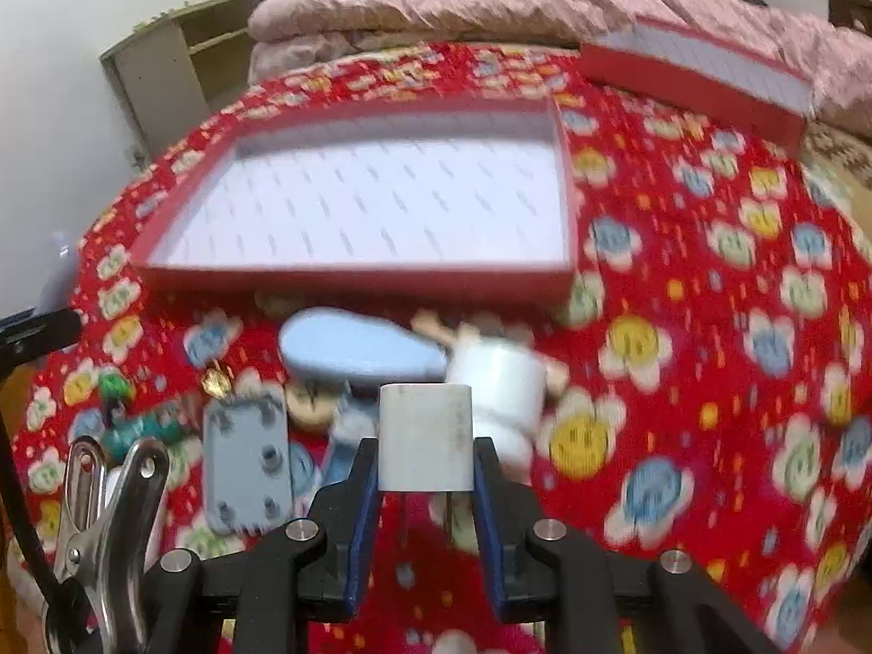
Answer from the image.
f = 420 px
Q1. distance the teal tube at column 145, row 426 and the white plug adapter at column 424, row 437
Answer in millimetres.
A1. 175 millimeters

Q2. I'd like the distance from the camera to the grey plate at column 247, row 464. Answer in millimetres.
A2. 176 millimeters

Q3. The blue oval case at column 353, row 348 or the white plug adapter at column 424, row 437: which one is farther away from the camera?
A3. the blue oval case

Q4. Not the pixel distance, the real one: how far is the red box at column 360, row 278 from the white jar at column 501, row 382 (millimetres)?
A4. 91 millimeters

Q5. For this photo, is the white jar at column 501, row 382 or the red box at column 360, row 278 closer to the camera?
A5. the white jar

